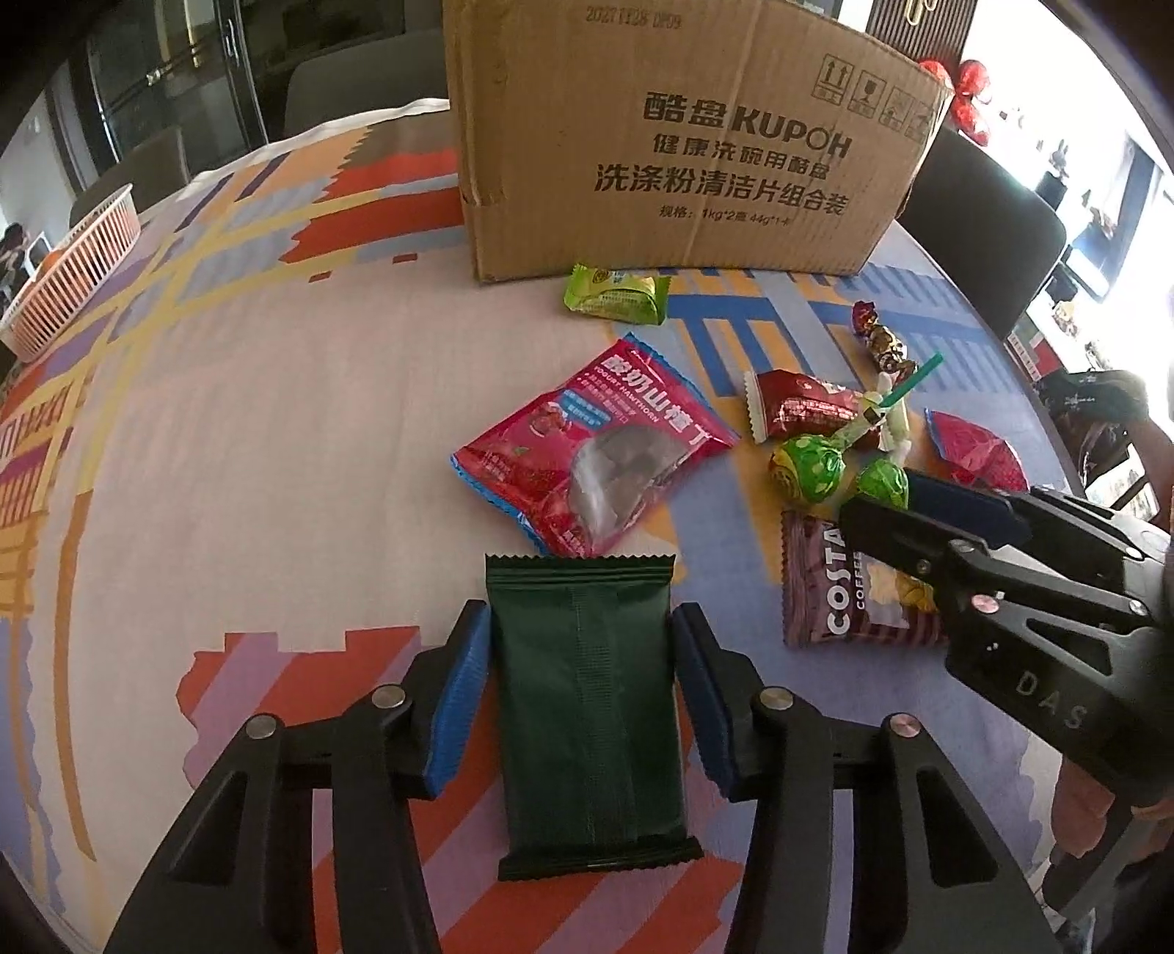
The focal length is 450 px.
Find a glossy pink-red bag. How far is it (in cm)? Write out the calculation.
Location: (593, 456)
Opposite edges: (546, 392), (645, 510)
Size in the image = √((645 - 546)² + (510 - 392)²) = 154 px
Real size ≈ 4.8 cm
Distance = focal length · real size / size in the image = 450 · 4.8 / 154 = 14.0 cm
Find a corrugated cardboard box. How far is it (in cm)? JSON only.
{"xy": [682, 140], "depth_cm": 13.2}
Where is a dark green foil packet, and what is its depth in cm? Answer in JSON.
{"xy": [587, 705], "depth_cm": 10.6}
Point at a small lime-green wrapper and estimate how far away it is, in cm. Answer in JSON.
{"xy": [614, 296], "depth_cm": 17.3}
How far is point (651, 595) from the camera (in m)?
0.120
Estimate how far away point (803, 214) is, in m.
0.172
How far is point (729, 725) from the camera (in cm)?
7.2
